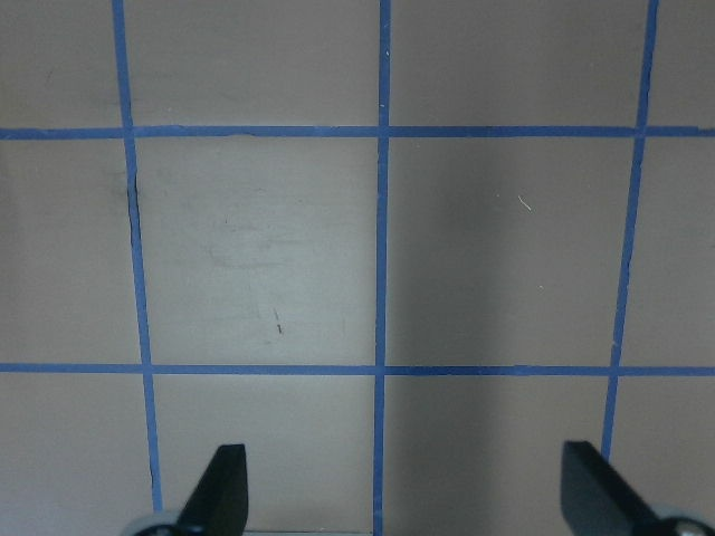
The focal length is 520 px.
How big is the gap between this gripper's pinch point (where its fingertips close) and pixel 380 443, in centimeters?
40.8

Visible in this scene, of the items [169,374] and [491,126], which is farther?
[169,374]

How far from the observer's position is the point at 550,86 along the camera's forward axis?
475 mm

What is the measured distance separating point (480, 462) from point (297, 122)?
398 mm

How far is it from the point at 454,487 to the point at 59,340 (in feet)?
1.445

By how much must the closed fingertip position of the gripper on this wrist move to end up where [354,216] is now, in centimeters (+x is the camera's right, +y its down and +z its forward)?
(-1.9, -10.8, 34.0)

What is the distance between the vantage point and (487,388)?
53.4cm

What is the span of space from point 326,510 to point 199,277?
0.288 meters

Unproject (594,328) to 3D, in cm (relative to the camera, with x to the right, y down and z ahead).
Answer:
(23.4, 6.2, 52.1)

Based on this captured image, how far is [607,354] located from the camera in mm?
526

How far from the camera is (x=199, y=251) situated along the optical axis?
0.509 meters

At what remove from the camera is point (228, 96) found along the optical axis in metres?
0.480

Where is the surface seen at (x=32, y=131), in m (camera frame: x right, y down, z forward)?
(-0.312, -0.129, 0.487)

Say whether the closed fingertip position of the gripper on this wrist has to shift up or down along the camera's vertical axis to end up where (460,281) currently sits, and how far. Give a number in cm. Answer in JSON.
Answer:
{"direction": "up", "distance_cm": 4.4}

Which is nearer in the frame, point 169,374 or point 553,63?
point 553,63

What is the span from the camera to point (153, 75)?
18.75 inches

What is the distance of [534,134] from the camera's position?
1.587 feet

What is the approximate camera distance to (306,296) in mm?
517

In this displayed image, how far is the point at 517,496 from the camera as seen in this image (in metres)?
0.558

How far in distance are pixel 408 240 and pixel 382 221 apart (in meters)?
0.031

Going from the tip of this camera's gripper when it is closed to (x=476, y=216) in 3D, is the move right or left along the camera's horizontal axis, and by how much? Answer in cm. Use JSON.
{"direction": "right", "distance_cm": 9.8}

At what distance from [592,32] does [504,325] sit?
284mm

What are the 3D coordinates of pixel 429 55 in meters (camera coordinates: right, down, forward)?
(0.061, -0.193, 0.471)

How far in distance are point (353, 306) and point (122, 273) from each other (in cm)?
23.2
